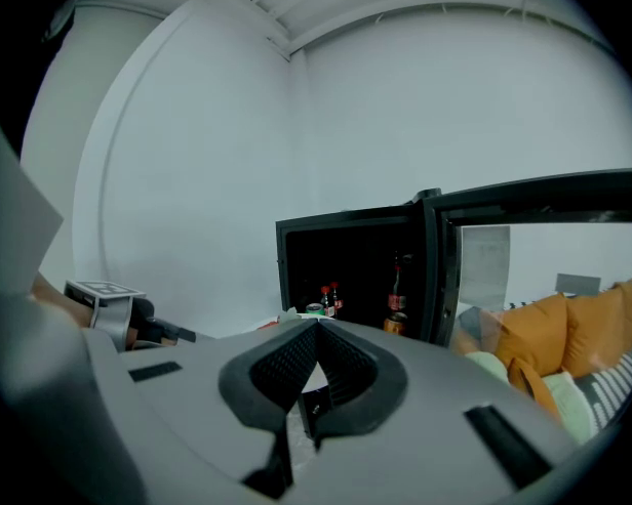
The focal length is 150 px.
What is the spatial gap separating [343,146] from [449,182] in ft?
1.849

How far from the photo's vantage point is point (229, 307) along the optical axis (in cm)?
62.3

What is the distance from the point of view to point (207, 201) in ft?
1.817

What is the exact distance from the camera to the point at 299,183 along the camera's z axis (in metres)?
0.903

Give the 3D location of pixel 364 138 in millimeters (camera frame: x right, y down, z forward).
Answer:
(252, -590, 671)

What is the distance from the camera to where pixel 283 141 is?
83.2 cm

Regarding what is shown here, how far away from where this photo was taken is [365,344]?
0.237ft

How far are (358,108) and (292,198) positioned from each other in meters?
0.659

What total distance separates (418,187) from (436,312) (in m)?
0.612

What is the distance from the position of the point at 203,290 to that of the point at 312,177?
2.629 feet

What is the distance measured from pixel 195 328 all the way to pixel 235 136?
89.5 cm

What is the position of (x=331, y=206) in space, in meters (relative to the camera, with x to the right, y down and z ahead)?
(0.086, -0.251, 0.816)

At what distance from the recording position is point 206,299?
1.816ft

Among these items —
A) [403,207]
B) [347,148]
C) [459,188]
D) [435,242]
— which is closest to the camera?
[435,242]

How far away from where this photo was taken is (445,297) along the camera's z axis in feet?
0.588

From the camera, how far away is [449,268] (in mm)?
174

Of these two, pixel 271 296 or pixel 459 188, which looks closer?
pixel 459 188

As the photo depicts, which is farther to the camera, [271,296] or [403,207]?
[271,296]

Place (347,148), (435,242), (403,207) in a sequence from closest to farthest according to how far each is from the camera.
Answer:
(435,242) < (403,207) < (347,148)

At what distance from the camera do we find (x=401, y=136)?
57.3 centimetres

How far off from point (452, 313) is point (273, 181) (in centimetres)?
89.7

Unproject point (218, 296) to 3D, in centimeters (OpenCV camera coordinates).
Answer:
(-41.5, 19.0, 58.9)

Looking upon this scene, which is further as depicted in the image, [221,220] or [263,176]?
[263,176]
